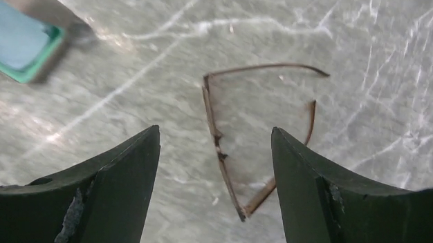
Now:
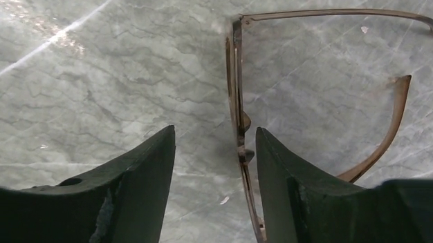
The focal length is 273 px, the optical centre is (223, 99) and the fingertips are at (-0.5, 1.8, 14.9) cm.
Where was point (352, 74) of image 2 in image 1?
[281, 104]
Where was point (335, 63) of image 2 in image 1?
[269, 98]
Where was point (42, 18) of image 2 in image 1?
[100, 88]
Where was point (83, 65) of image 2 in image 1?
[121, 113]
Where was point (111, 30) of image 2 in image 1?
[138, 92]
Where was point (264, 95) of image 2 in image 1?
[230, 121]
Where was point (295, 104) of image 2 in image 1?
[250, 126]
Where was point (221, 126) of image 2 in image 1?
[206, 144]
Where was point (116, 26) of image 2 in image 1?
[141, 89]
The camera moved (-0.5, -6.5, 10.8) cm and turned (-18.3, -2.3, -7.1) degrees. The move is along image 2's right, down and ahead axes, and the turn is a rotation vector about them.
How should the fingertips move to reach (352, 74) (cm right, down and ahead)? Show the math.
Match in image 1: (281, 104)
Lens distortion: small
With the camera's turn undone = (281, 104) rotated by (18.3, 2.3, 7.1) degrees = (300, 23)
Shift in x = 300 − 352 = -52 px
Pixels from centre = 300 − 223 = 77 px
Depth = (focal length × move right − pixels from centre × move ahead) ÷ shift = (273 × (-0.5) − 77 × 10.8) ÷ (-52) = (-136.5 − 831.6) ÷ (-52) = -968.1 ÷ (-52) = 18.6 cm
Right of the camera = (x − centre x) × depth ÷ focal length = (352 − 223) × 18.6 ÷ 273 = 8.8 cm
Down from the camera = (y − centre y) × depth ÷ focal length = (74 − 99) × 18.6 ÷ 273 = -1.7 cm
Offset = (right, down, depth) − fingertips = (8.8, -1.7, 18.6) − (-0.5, 1.8, 14.9) = (9.3, -3.5, 3.7) cm
Between the fingers? no
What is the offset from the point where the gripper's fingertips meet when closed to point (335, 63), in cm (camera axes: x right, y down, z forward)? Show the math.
Match in image 1: (269, 98)
Lens distortion: small
With the camera's turn undone = (269, 98) rotated by (18.3, 2.3, 7.1) degrees = (288, 14)
Shift in y = 14 − 63 = -49 px
Pixels from centre = 14 − 99 = -85 px
Depth = (focal length × move down − pixels from centre × move ahead) ÷ shift = (273 × (-6.5) − (-85) × 10.8) ÷ (-49) = (-1774.5 − (-918)) ÷ (-49) = -856.5 ÷ (-49) = 17.5 cm
Right of the camera = (x − centre x) × depth ÷ focal length = (335 − 223) × 17.5 ÷ 273 = 7.2 cm
Down from the camera = (y − centre y) × depth ÷ focal length = (63 − 99) × 17.5 ÷ 273 = -2.3 cm
Offset = (right, down, depth) − fingertips = (7.2, -2.3, 17.5) − (-0.5, 1.8, 14.9) = (7.7, -4.1, 2.6) cm
Between the fingers? no
